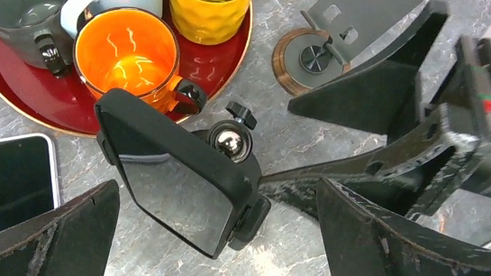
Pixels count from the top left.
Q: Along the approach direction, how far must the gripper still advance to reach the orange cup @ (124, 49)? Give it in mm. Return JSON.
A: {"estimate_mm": 226}
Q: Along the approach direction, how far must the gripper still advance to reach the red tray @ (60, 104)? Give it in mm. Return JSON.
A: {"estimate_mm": 187}
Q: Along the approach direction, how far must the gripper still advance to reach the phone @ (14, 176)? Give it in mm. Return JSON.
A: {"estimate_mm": 113}
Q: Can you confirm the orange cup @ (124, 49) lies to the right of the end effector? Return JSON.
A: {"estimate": false}
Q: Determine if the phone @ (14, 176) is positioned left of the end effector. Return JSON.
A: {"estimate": true}
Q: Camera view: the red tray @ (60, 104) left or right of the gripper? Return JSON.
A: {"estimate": "left"}
